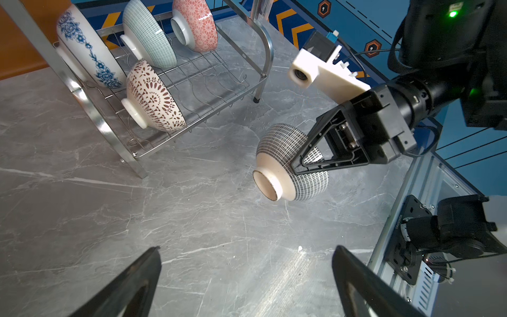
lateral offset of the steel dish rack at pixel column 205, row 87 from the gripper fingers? 0.107 metres to the left
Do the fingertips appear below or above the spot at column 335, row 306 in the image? above
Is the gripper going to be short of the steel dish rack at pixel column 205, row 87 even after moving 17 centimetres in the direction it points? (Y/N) Y
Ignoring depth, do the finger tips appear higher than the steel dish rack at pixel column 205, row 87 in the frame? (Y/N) N
